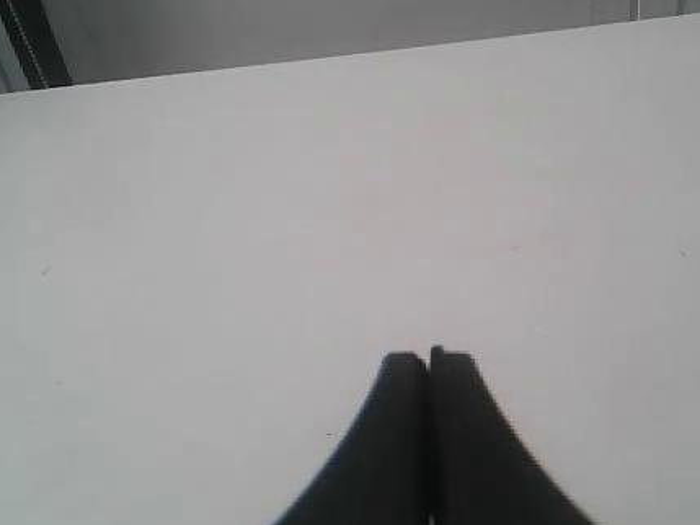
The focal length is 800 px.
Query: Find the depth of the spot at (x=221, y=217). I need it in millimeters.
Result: 522 mm
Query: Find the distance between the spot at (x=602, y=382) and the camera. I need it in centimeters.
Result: 35.0 cm
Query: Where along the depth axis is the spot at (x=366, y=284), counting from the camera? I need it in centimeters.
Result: 43.7 cm
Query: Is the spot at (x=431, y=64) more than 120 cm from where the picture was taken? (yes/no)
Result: No
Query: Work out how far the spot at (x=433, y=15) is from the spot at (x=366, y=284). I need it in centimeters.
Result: 57.1 cm
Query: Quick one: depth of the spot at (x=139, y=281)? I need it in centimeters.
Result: 47.5 cm
